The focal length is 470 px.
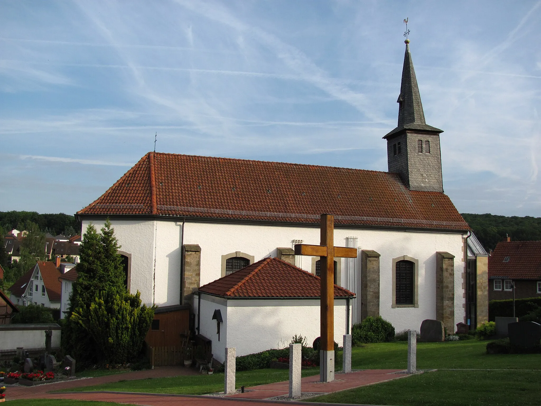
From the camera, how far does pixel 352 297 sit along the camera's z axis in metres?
19.7

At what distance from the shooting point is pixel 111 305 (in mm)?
18531

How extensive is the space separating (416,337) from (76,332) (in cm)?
1627

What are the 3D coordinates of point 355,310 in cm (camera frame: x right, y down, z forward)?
(439, 555, 2427)

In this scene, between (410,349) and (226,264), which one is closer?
(410,349)

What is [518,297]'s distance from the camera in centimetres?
4216

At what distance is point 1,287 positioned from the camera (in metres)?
54.5

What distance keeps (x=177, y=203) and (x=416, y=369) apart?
44.7 ft

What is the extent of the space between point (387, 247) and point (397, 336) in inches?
184

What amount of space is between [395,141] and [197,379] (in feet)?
69.5

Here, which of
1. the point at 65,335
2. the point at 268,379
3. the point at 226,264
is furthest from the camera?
the point at 226,264

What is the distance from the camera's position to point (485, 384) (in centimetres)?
945

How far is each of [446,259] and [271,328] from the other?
495 inches

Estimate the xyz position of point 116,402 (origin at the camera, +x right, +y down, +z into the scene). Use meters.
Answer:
(-3.22, 4.17, 9.85)

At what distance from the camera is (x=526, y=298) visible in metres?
34.8

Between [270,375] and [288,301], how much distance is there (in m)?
4.55

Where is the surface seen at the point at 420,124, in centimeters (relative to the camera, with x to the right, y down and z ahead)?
(940, -494, 2947)

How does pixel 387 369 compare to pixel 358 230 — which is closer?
pixel 387 369

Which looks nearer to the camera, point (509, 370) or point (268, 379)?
point (509, 370)

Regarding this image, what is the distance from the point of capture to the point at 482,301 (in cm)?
2680

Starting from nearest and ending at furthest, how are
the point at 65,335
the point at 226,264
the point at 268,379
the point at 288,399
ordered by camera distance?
the point at 288,399 < the point at 268,379 < the point at 65,335 < the point at 226,264

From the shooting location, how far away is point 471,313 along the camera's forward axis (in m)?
27.0

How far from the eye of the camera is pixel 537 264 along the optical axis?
4206cm
